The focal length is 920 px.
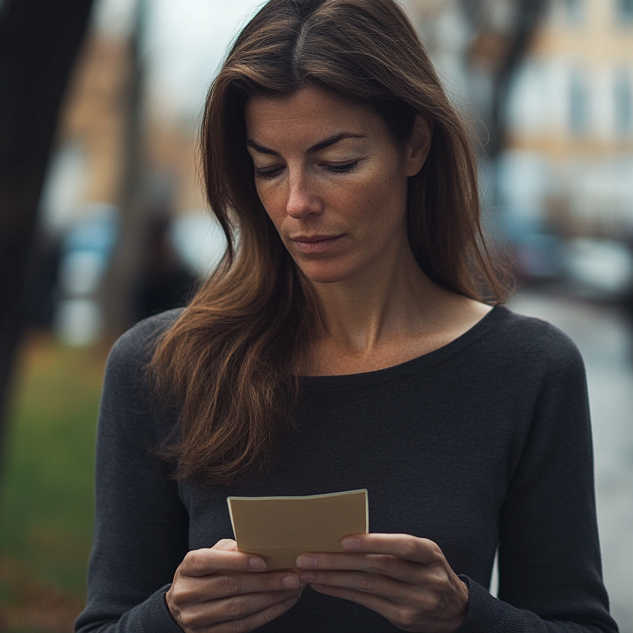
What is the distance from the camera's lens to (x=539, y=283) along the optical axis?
73.4 ft

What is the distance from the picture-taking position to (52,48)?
11.8 feet

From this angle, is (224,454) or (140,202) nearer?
(224,454)

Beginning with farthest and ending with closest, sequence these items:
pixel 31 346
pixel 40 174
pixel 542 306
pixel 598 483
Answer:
1. pixel 542 306
2. pixel 31 346
3. pixel 598 483
4. pixel 40 174

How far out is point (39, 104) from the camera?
12.0 ft

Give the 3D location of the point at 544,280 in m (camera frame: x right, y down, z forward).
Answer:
(5.52, -0.88, 22.39)

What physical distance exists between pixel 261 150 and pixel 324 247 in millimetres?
252

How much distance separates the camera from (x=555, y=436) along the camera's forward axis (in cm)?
211

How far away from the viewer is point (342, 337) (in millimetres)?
2248

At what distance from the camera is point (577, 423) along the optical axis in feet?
6.98

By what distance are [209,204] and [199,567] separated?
925mm

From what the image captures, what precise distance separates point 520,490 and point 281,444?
56 cm

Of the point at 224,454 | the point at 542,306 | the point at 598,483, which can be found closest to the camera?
the point at 224,454

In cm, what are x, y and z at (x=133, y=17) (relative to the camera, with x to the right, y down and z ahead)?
(-210, -343, 1059)

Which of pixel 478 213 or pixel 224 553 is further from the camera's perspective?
pixel 478 213

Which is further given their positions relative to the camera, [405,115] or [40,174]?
[40,174]

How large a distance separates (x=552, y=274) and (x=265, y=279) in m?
20.9

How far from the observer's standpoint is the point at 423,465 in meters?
2.05

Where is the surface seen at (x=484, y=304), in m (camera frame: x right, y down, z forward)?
(0.44, -0.03, 2.38)

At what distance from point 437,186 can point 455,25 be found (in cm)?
1243

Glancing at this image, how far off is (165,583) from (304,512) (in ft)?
2.19

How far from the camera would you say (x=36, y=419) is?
7836mm

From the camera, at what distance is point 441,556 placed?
1.72m
